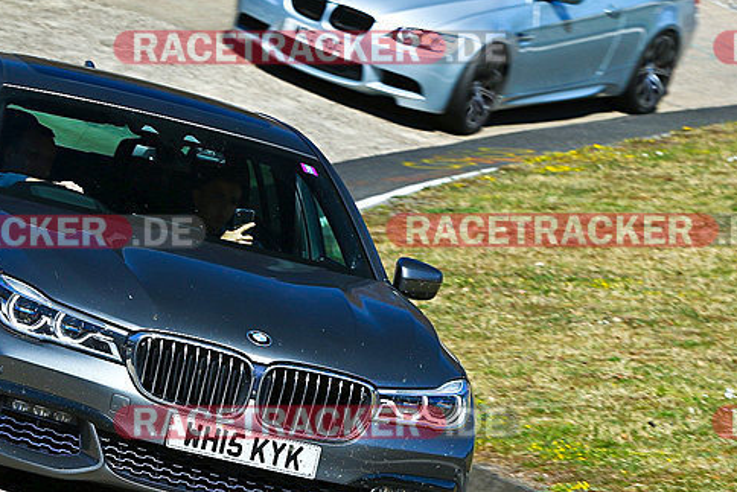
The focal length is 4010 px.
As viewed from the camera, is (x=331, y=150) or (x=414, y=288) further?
(x=331, y=150)

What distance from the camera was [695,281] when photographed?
26.7 meters

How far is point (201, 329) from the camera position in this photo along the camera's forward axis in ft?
44.8

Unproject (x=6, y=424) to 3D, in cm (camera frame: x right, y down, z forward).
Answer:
(-123, 61, 1363)

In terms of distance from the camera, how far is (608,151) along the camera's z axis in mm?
33821

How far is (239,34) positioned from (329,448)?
70.3ft

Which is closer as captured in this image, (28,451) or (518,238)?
(28,451)

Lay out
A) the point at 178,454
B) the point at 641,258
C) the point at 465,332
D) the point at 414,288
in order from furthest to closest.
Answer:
the point at 641,258 > the point at 465,332 > the point at 414,288 > the point at 178,454

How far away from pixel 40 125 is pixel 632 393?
6.18m

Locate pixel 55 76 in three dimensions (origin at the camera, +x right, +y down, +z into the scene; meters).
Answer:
(-1.30, -0.70, 16.67)

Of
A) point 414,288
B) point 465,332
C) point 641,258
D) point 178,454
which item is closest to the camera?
point 178,454

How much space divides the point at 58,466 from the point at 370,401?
1173 millimetres

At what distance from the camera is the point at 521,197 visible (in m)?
29.8

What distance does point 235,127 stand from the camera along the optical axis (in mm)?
16840

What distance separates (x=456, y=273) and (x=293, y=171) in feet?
30.4

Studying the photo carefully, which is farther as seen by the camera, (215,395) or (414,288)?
(414,288)

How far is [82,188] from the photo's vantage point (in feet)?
51.5

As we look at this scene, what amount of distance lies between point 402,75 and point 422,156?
2.67ft

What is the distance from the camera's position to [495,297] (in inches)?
981

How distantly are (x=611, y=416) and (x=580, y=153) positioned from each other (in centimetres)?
1330

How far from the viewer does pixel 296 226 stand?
53.9ft

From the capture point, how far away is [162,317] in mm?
13662

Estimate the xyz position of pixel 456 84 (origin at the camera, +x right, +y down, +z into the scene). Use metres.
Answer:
(0.72, -1.32, 32.83)
